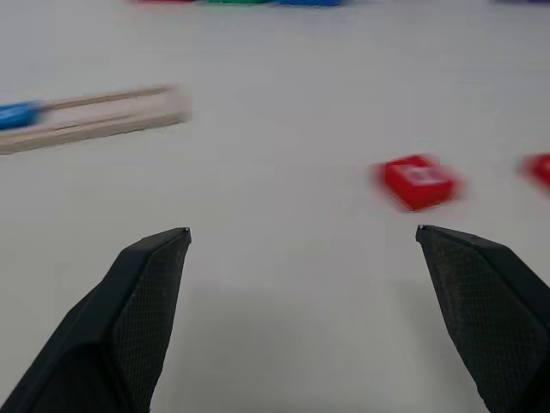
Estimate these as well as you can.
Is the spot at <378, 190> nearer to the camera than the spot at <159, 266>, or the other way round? It looks like the spot at <159, 266> is nearer.
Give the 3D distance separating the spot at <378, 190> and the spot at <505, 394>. The distance is about 11.5 centimetres.
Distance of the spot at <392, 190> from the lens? Around 17.1 centimetres.
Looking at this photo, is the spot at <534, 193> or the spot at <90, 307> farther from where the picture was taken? That would be the spot at <534, 193>.
